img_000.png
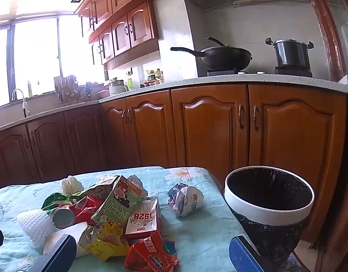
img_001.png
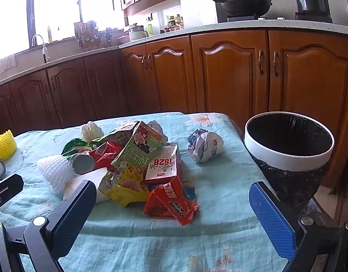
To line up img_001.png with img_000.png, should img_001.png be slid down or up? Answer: down
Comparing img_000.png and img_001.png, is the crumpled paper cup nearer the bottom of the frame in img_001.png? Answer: no
